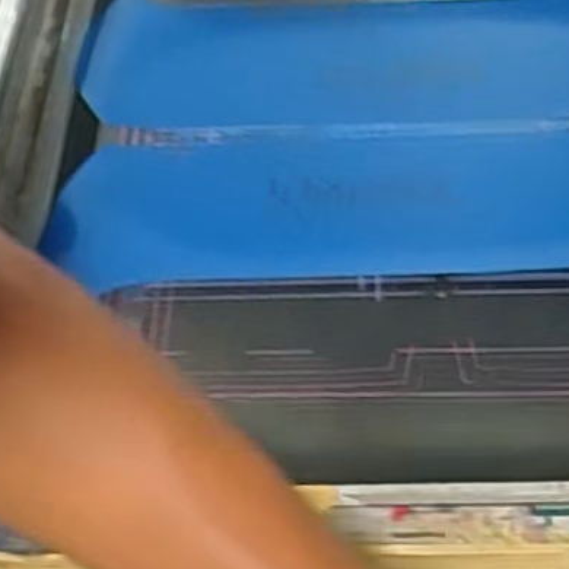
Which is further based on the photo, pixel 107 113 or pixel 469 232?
pixel 107 113

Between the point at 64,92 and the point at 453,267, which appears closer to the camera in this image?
the point at 453,267

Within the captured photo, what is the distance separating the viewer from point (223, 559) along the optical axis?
11.84 inches

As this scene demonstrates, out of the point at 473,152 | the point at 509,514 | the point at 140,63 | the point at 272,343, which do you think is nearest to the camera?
the point at 509,514

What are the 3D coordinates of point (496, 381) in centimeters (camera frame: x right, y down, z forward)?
(13.0, 5.9, 57.0)

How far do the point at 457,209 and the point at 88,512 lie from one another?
0.390 meters

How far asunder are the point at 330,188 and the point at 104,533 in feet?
1.264

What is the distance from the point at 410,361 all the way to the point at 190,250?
0.167m

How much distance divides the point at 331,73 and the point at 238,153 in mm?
96

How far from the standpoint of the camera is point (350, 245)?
626 millimetres

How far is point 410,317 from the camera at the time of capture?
59.6cm

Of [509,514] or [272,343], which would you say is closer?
[509,514]

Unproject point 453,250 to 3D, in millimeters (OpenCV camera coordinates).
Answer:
(110, -22, 612)

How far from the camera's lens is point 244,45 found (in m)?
0.719

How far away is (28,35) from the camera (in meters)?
0.765

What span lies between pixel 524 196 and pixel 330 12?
0.221 metres

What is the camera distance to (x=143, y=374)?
316 mm

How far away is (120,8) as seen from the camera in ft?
2.503

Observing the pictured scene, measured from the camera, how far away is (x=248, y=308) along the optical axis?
1.994 feet

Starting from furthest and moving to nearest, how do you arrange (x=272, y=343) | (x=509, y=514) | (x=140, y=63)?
(x=140, y=63), (x=272, y=343), (x=509, y=514)

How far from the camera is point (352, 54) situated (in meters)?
0.711

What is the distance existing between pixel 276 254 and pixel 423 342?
0.116 metres

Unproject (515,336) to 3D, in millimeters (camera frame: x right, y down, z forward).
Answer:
(144, 32, 579)
